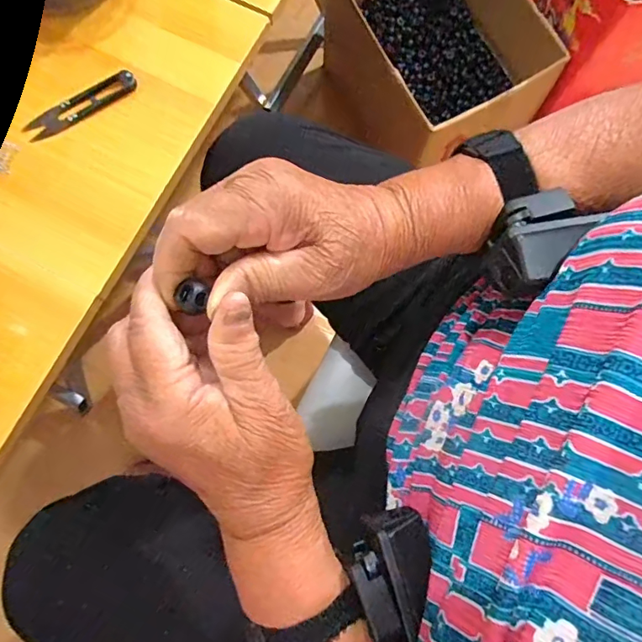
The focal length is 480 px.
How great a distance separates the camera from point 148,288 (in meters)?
0.23

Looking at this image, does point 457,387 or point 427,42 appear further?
point 427,42

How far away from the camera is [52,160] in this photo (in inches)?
16.04

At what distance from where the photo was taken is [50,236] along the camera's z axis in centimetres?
39.8

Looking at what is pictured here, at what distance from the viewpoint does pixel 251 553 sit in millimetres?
230

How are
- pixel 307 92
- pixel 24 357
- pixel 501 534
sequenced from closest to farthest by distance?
pixel 501 534
pixel 24 357
pixel 307 92

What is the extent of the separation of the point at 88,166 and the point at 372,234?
0.30 m

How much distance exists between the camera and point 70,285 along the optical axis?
393 millimetres

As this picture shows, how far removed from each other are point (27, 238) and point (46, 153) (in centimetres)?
7.6

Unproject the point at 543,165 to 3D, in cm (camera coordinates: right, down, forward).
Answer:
(11.6, -8.1, 24.9)

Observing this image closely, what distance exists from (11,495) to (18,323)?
1.848ft

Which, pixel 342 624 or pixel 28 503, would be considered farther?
pixel 28 503

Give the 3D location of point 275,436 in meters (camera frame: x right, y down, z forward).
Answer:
(-0.021, 0.053, 0.218)

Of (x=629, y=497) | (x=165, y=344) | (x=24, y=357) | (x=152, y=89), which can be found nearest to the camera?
(x=629, y=497)

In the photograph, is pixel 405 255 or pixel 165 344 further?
pixel 405 255

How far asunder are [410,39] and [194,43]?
579 millimetres

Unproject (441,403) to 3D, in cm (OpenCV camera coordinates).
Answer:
(6.8, 4.7, 26.9)

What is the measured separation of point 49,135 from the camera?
41.1 cm

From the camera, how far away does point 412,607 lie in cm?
22.6

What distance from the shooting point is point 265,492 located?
22.0 cm

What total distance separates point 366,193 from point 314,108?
0.91 metres

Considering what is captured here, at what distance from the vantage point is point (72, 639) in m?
0.35

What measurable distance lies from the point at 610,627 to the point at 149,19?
53.4cm
